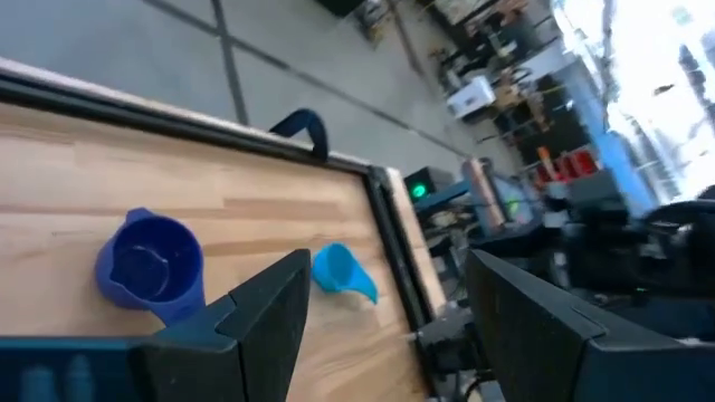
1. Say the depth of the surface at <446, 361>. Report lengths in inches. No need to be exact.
24 inches
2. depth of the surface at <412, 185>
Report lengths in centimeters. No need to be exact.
228 centimeters
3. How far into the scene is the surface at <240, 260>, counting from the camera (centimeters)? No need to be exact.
41 centimeters
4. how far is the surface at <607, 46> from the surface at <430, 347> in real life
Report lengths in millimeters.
4857 millimeters
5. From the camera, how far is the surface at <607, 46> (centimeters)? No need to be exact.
409 centimeters
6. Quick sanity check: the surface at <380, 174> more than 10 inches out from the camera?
Yes
